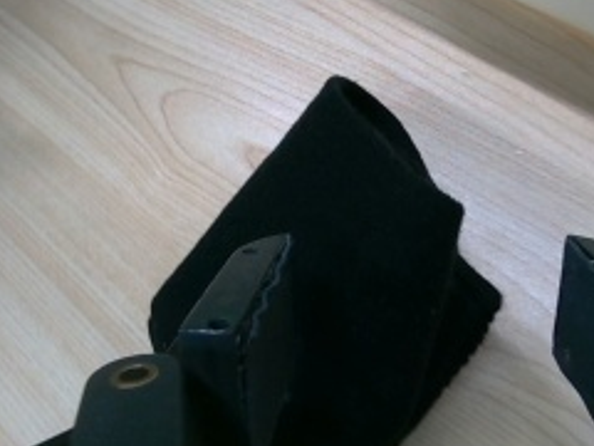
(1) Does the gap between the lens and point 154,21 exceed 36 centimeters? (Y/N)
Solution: N
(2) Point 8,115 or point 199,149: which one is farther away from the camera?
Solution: Point 8,115, I'd say.
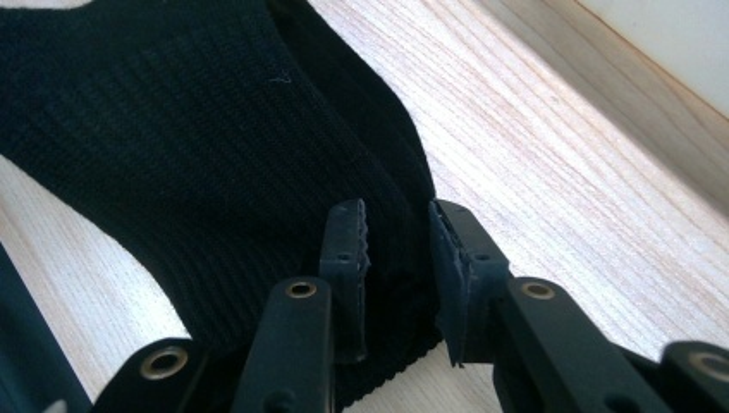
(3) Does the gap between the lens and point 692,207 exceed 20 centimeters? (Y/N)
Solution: N
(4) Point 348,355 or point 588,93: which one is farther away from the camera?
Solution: Point 588,93, I'd say.
